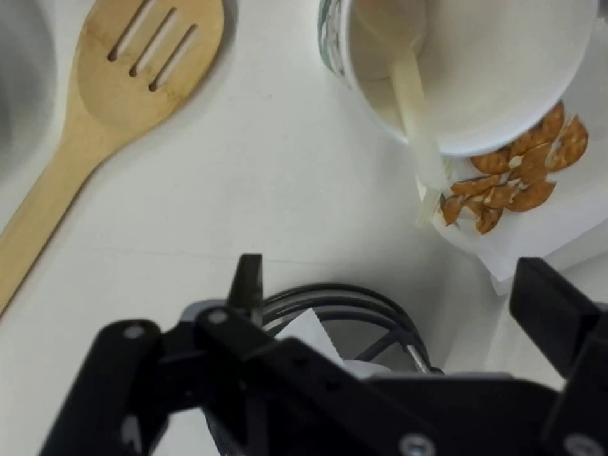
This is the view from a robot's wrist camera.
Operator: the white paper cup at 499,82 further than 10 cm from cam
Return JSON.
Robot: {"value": true}
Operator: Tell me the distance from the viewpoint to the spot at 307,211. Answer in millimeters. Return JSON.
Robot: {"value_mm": 288}
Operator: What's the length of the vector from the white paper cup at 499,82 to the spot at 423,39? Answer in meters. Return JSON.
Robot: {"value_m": 0.075}
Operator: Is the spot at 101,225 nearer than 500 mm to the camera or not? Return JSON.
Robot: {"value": true}
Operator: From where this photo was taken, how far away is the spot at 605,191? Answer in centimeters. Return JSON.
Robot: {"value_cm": 29.3}
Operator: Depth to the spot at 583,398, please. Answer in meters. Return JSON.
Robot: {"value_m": 0.079}
